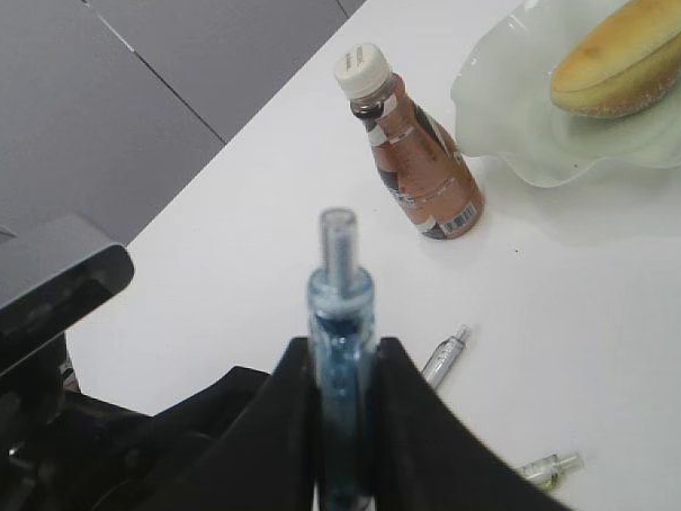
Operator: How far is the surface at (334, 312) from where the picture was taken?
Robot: 9.7 centimeters
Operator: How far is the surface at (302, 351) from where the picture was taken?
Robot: 10.9 centimeters
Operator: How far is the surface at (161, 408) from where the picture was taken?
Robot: 52.4 centimeters
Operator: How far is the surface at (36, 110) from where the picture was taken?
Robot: 102.6 centimeters
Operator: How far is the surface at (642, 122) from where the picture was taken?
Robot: 40.4 centimeters
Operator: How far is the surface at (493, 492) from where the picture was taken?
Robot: 6.7 centimeters
